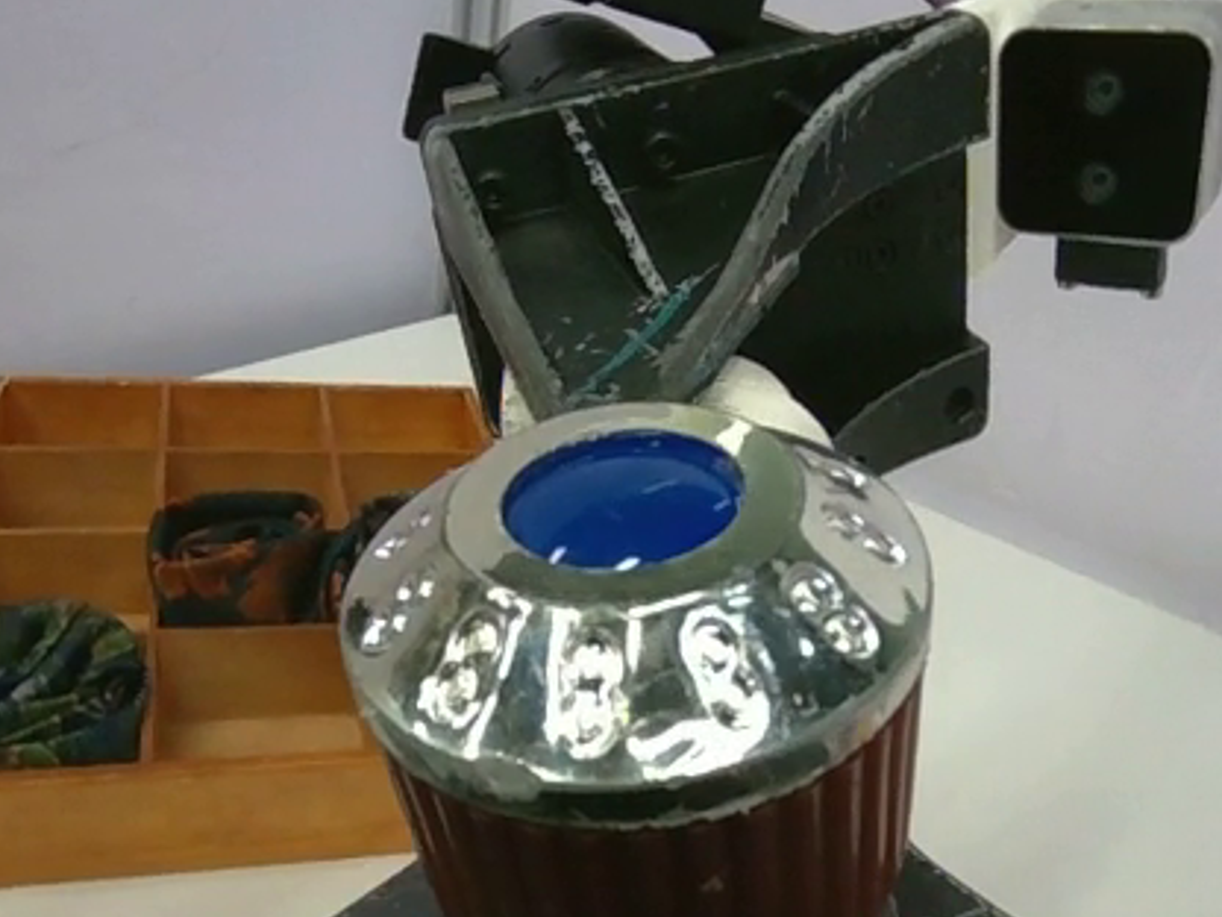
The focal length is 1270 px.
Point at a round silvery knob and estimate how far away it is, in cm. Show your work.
Location: (635, 606)
Opposite edges: (351, 681), (915, 741)
Apparent span = √((915 - 351)² + (741 - 681)²) = 567 px
True span ≈ 3.5 cm
Distance = focal length · true span / apparent span = 1270 · 3.5 / 567 = 7.8 cm
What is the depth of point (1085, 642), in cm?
71.7
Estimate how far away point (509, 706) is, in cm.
7.2
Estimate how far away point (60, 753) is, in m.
0.43
